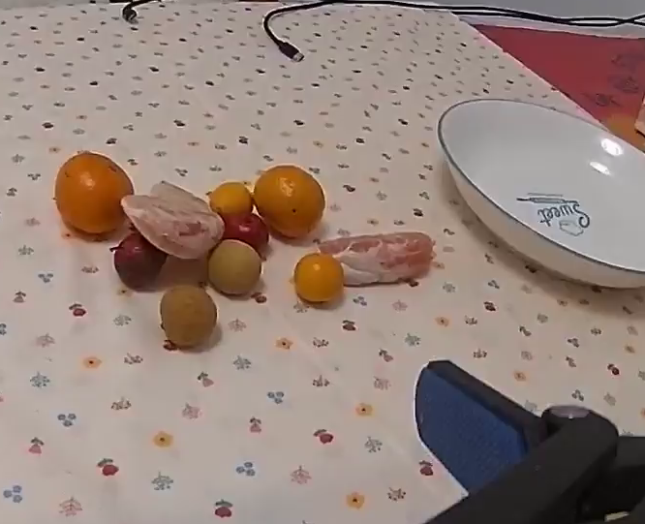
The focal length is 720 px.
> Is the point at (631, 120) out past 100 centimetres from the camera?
no
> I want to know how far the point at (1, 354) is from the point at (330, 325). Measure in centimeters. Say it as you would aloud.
fifteen centimetres
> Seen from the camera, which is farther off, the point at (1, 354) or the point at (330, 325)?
the point at (330, 325)
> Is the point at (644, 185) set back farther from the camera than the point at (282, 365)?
yes
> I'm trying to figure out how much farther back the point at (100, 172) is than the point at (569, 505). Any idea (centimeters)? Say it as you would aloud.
twenty-six centimetres
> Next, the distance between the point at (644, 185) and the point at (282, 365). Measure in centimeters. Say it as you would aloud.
thirty-four centimetres
